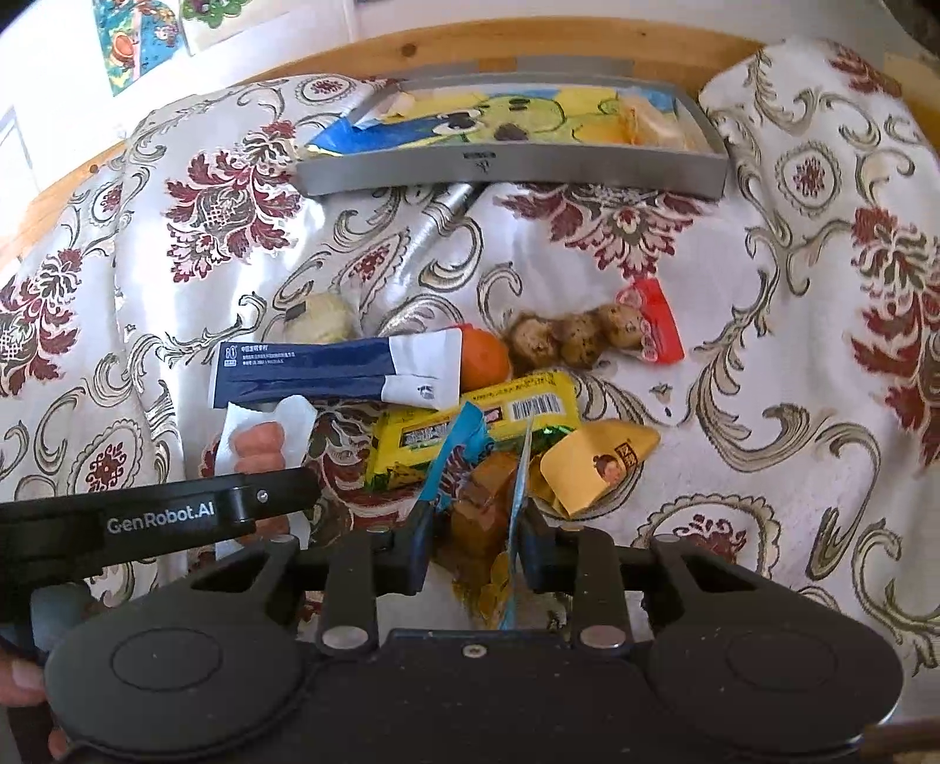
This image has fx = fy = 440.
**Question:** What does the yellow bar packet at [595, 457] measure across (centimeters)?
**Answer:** 3.0 centimetres

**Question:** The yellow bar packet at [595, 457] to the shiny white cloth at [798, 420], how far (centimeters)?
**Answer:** 10.9 centimetres

